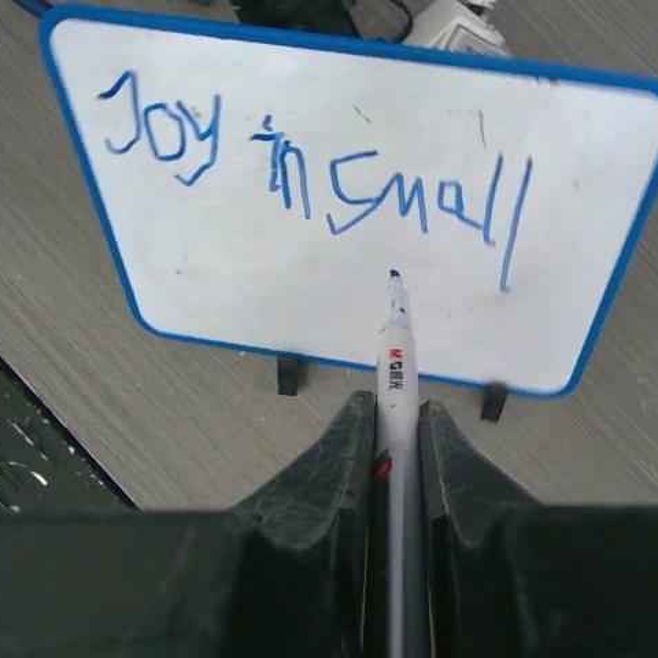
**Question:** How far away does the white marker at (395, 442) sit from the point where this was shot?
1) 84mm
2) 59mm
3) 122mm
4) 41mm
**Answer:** 3

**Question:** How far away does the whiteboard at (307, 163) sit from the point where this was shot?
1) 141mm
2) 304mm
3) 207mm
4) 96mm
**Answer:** 2

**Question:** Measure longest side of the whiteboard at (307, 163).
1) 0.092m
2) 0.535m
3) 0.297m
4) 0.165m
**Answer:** 3

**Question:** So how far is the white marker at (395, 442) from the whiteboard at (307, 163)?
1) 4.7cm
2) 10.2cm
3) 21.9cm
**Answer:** 3

